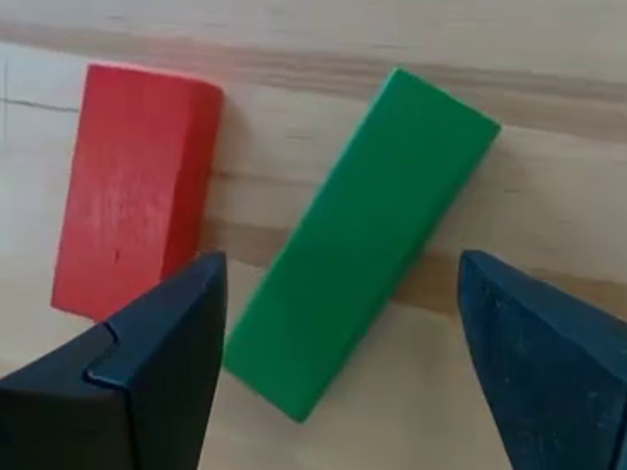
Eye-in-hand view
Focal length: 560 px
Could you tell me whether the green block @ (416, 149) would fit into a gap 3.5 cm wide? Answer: Yes
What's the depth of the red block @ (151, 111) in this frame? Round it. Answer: 13 cm
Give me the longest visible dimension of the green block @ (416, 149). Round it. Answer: 8 cm
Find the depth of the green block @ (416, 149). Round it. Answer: 11 cm
